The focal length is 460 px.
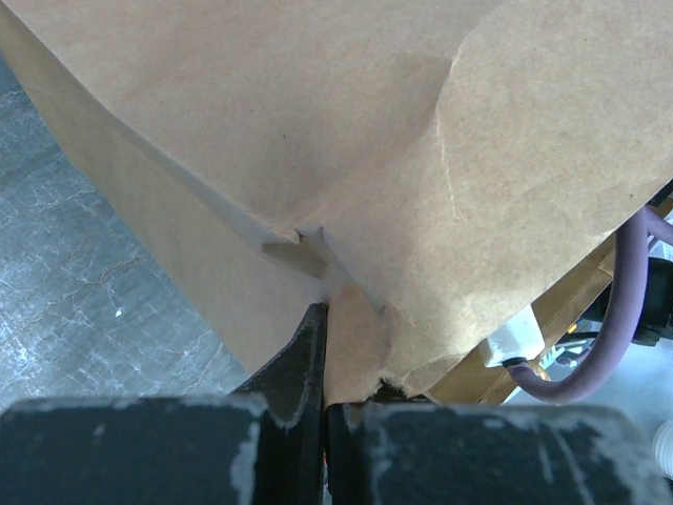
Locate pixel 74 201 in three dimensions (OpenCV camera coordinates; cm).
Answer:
(-17.7, -3.4, 30.4)

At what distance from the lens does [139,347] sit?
0.332m

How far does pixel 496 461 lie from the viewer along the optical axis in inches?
1.21

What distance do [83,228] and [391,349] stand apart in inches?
11.37

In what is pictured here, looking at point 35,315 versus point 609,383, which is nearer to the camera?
point 35,315

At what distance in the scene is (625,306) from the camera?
13.1 centimetres

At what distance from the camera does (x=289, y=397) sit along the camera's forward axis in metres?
0.076

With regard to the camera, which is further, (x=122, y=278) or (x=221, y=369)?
(x=221, y=369)

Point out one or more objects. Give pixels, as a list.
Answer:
- brown paper bag [352, 126]

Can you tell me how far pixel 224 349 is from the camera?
365 mm

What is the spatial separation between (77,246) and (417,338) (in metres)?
0.293

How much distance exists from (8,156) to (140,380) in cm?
17.5

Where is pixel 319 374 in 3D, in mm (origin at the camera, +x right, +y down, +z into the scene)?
(-3, 24, 89)

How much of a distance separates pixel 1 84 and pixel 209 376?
0.244 m

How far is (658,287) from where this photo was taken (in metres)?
0.460

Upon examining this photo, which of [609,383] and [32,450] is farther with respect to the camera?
[609,383]

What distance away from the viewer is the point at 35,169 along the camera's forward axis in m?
0.291

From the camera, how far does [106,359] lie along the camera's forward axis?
321 millimetres
